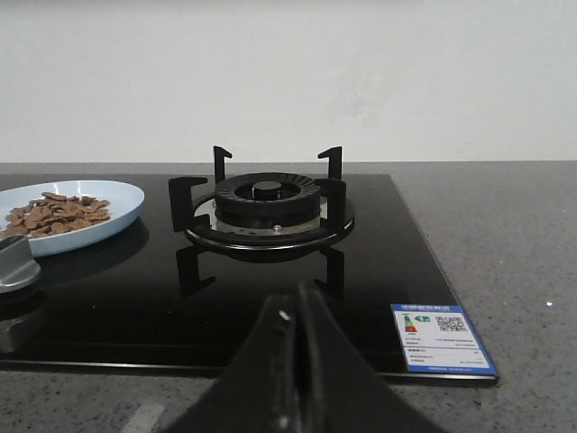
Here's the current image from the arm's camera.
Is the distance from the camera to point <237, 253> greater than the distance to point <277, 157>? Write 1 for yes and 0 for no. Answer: 0
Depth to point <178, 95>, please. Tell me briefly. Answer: Depth: 71.4 centimetres.
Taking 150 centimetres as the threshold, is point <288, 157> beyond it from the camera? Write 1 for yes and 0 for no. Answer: 0
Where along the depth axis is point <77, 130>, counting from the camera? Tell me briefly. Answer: Close to 74.8 centimetres.
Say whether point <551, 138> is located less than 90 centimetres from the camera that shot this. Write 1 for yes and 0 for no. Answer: 1
